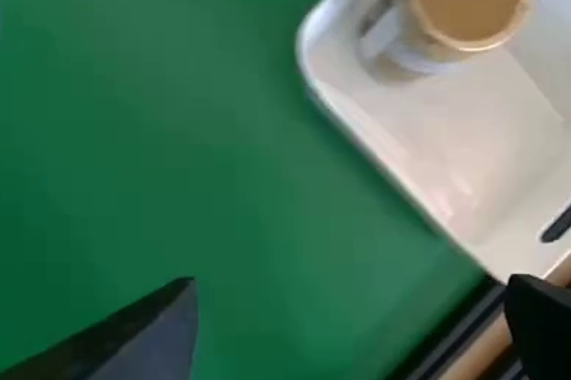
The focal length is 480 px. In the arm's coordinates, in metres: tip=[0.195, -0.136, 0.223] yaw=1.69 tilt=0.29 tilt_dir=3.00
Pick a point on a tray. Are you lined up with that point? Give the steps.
Tray: at (517, 140)
Where the gripper would land: (293, 220)
Offset right in the picture ≈ 0.164 m
Offset up in the picture ≈ 0.057 m
Picture right, in the arm's axes = (cos(yaw), sin(yaw)) = (cos(1.69), sin(1.69)) = (-0.119, 0.993)
Picture up, in the arm's axes = (-sin(yaw), cos(yaw)) = (-0.993, -0.119)
Move = offset right × picture right + offset up × picture up = 0.164 × (-0.119, 0.993) + 0.057 × (-0.993, -0.119) = (-0.076, 0.156) m
Goal = tip + move = (0.195, -0.136) + (-0.076, 0.156) = (0.119, 0.020) m
Distance to move = √((-0.076)² + 0.156²) = 0.174 m
Lined up (within 0.02 m)? 0.174 ≥ 0.02, so no
